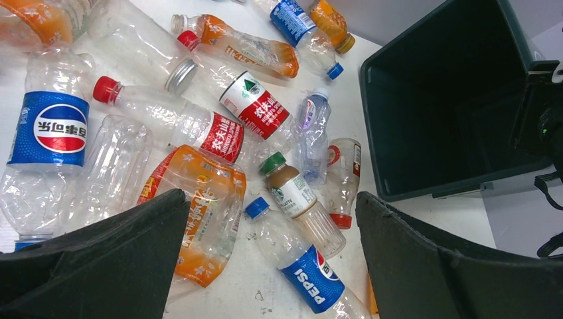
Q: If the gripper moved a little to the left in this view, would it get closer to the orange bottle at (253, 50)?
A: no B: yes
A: B
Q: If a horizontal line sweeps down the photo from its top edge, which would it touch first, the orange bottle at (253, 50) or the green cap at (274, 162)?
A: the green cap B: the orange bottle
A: B
